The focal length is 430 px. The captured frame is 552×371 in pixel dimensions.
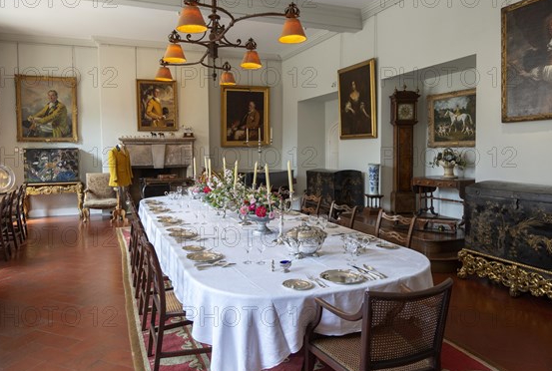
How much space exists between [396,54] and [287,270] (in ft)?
17.1

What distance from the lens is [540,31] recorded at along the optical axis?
4420 millimetres

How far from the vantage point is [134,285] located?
466cm

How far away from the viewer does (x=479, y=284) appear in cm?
466

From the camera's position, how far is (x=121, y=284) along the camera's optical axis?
477 cm

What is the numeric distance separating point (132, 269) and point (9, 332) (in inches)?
68.3

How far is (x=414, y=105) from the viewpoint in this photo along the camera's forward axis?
7.10 m

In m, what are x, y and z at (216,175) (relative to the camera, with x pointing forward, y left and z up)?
(5.28, 0.73, 0.13)

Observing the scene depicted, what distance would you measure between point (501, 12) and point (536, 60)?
0.77 m

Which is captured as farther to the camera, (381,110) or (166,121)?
(166,121)

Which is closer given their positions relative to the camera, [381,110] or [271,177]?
[381,110]

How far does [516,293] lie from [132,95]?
27.5 feet

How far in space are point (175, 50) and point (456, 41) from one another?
11.7 feet

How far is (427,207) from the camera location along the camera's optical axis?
7.05m

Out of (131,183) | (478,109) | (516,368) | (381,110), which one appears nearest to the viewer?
(516,368)

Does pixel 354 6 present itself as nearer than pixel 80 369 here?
No

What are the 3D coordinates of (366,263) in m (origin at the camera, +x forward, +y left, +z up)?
(2.64, -0.55, -0.48)

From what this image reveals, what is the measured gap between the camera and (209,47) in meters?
4.09

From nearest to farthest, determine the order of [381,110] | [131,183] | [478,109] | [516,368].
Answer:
[516,368] → [478,109] → [381,110] → [131,183]

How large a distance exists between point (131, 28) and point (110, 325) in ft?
22.3

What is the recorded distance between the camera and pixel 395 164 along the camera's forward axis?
285 inches

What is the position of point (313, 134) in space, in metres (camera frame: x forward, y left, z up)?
(10.48, -0.92, 1.24)

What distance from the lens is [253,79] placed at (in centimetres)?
1087
